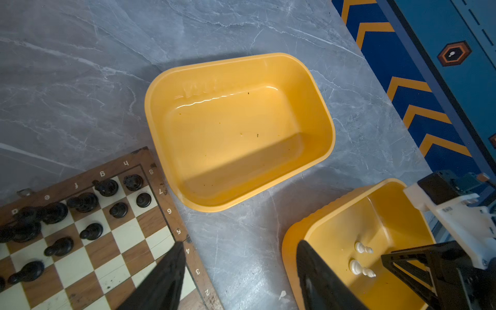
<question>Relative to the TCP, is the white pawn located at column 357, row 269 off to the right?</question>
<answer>yes</answer>
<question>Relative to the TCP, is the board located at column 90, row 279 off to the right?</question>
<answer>no</answer>
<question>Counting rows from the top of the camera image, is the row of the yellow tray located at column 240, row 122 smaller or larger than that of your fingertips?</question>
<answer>smaller</answer>
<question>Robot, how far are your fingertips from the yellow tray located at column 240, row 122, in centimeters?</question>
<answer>around 21.5 cm</answer>
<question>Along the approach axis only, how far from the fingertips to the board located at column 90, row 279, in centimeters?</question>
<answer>around 4.4 cm</answer>
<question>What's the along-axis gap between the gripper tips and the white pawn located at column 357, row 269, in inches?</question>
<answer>around 4.2 in</answer>
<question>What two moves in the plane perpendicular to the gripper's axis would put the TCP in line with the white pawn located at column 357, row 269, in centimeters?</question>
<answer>right 18.8 cm, down 19.5 cm</answer>
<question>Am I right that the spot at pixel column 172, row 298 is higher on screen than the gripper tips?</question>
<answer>no</answer>
